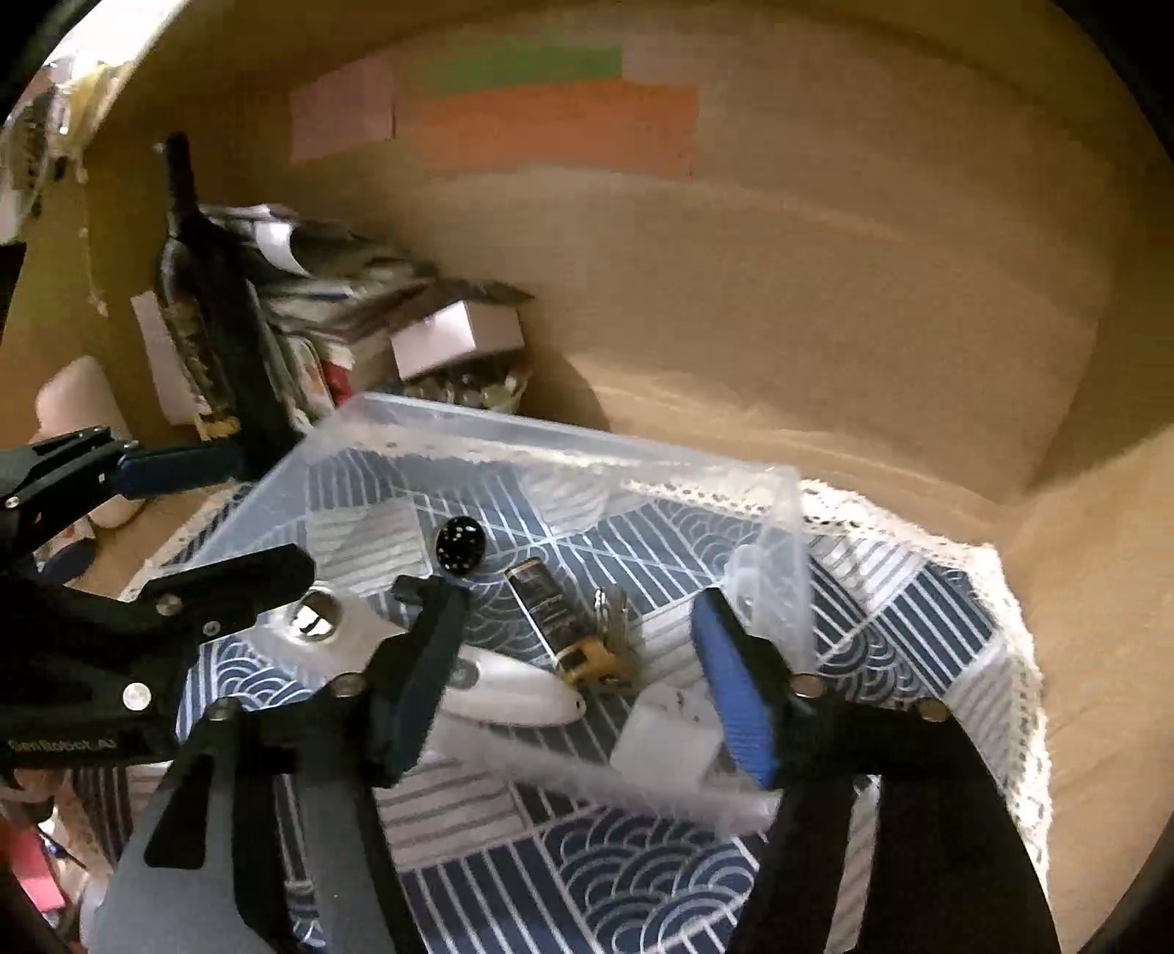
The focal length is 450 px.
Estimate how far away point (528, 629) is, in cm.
21.9
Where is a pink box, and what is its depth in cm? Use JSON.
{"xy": [454, 337], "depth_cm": 27.8}
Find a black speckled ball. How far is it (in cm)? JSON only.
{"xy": [459, 546], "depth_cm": 23.3}
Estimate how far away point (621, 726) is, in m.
0.181
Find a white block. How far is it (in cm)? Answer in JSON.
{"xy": [665, 741], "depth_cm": 14.0}
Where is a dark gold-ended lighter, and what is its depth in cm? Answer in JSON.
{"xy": [552, 616], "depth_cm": 20.4}
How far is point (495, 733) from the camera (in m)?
0.174
